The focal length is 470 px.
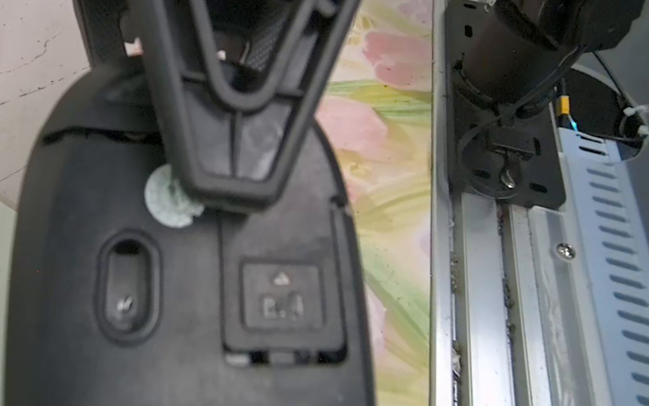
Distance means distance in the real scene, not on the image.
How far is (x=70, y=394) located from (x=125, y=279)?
0.052ft

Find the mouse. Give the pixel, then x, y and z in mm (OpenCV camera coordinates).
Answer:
(178, 322), at (-21, 16, 67)

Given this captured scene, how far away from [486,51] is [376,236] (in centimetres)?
15.1

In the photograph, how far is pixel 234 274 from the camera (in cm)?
7.2

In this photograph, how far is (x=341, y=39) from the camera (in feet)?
0.249

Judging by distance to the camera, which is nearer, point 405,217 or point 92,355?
point 92,355

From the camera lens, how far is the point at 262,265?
74 mm

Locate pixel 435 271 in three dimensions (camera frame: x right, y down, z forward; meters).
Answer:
(0.063, 0.038, 0.326)

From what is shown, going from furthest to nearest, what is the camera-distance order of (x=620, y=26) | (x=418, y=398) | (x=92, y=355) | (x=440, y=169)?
(x=440, y=169), (x=620, y=26), (x=418, y=398), (x=92, y=355)

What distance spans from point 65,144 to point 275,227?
0.036 metres

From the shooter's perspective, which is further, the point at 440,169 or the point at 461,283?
the point at 440,169

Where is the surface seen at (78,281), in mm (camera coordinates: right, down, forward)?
(-36, 11, 63)

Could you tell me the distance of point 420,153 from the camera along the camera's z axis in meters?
0.374

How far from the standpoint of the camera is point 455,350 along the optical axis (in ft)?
1.010

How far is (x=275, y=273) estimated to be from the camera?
7.5 cm

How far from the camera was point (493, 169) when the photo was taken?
366mm

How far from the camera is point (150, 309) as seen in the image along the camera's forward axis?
2.59 inches

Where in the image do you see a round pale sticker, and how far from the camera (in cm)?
(169, 195), 7.1 cm

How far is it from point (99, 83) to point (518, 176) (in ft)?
1.087
